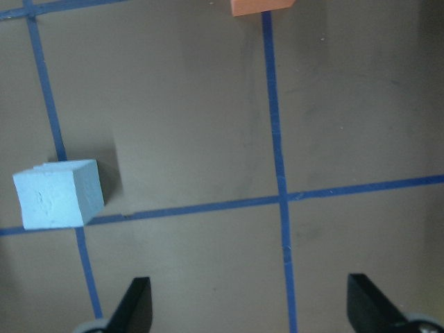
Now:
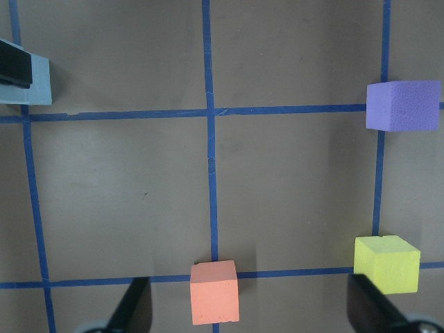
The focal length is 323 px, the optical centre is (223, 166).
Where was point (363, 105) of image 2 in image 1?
out of view
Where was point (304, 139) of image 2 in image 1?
[395, 218]
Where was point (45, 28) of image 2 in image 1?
[87, 125]
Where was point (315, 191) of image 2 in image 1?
[408, 272]
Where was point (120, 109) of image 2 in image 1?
[179, 205]
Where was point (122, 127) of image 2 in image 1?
[183, 223]
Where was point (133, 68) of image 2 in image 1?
[191, 158]
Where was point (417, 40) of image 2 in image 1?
out of view
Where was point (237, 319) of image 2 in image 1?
out of view
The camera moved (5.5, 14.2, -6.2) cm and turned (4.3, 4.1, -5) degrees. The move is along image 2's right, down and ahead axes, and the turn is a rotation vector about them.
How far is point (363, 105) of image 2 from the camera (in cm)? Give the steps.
Same point in image 1: out of view, so can't triangulate
Estimated depth ≈ 44.0 cm
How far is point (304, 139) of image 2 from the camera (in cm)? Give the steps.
Same point in image 1: (395, 218)
Lens distortion: small
Without the rotation = (395, 218) rotated by (-4.3, -4.1, 5) degrees = (363, 255)
Disparity in y = 255 − 139 = 116 px
Pixels from centre = 255 − 166 = 89 px
Depth = (focal length × move down − pixels from centre × move ahead) / disparity = (323 × 14.2 − 89 × (-6.2)) / 116 = (4586.6 − (-551.8)) / 116 = 5138.4 / 116 = 44.3 cm
